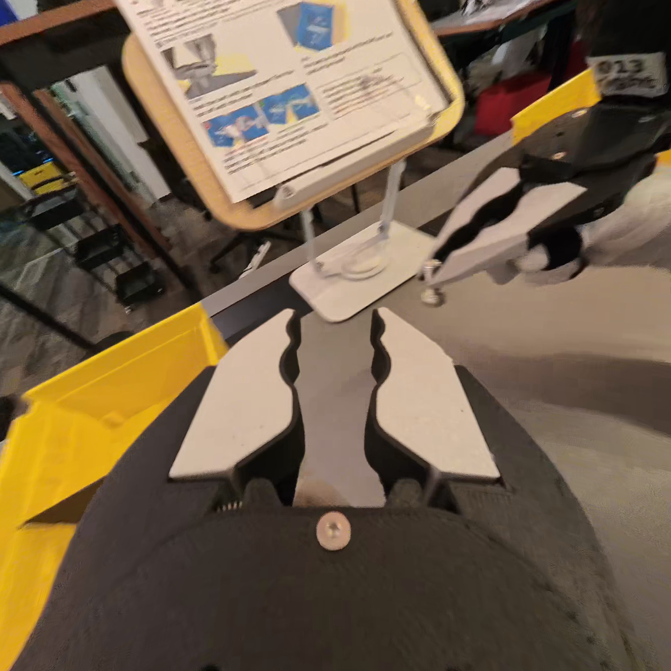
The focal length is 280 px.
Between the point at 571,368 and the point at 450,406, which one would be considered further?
the point at 571,368

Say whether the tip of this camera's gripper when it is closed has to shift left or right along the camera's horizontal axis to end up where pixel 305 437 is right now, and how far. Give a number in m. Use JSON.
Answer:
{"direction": "left", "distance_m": 0.033}

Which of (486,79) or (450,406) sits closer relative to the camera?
(450,406)

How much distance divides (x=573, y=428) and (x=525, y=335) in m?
0.108

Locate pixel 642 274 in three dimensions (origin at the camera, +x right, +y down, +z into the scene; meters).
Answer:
(0.359, -0.071, 0.329)

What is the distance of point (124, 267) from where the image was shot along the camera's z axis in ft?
7.895

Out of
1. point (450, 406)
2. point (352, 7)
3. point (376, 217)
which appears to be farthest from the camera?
point (376, 217)

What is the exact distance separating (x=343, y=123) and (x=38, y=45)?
1332mm

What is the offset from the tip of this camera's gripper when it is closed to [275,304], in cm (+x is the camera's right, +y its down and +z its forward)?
(-9.9, -4.0, 32.2)

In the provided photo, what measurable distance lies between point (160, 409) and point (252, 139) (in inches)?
14.01

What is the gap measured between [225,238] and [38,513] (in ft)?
7.663

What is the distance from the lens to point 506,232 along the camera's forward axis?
0.180 metres

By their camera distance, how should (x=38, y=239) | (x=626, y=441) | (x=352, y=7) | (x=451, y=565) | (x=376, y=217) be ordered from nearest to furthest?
1. (x=451, y=565)
2. (x=626, y=441)
3. (x=352, y=7)
4. (x=376, y=217)
5. (x=38, y=239)

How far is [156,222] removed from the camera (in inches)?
114.93

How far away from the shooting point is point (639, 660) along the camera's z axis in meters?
0.169

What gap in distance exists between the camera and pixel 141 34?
0.287m

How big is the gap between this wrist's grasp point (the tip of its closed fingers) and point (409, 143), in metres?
0.295

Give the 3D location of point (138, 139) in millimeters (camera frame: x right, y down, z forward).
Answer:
(-2035, -2017, 2904)

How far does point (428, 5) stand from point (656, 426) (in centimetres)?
337.9

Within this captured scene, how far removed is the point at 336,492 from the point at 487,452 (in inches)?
9.34

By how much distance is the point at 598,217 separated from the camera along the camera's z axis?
0.543 feet

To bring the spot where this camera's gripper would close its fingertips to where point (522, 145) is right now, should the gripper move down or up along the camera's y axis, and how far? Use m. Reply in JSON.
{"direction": "up", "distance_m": 0.130}

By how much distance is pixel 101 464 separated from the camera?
1.101 feet

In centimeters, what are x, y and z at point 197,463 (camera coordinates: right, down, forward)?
(-3.1, 2.9, 6.3)

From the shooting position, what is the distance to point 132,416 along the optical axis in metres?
0.386

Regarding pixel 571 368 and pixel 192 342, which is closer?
pixel 571 368

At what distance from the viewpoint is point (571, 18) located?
214.2cm
